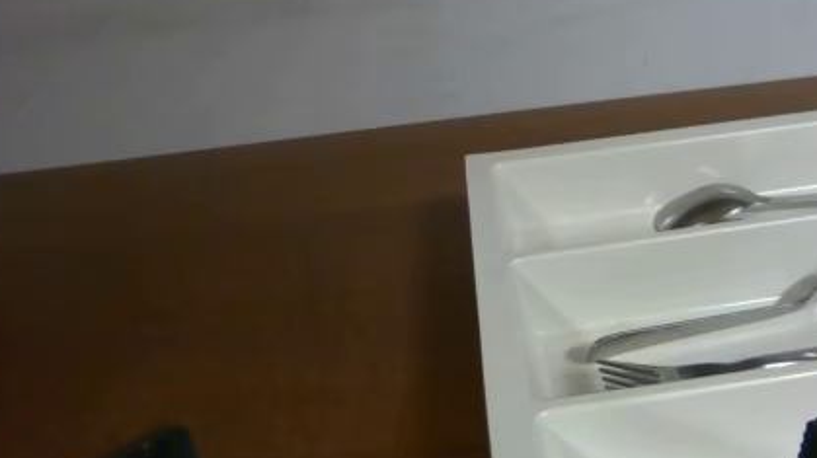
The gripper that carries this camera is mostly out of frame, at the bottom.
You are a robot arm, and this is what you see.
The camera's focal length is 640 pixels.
Operator: Would the spoon at x=720, y=201 remain out ahead of the end effector after it moves 40 centimetres forward?
Robot: no
Operator: need to line the fingers up with the spoon at x=720, y=201, which way, left or right? Tell me briefly.
Robot: Going by the photo, right.
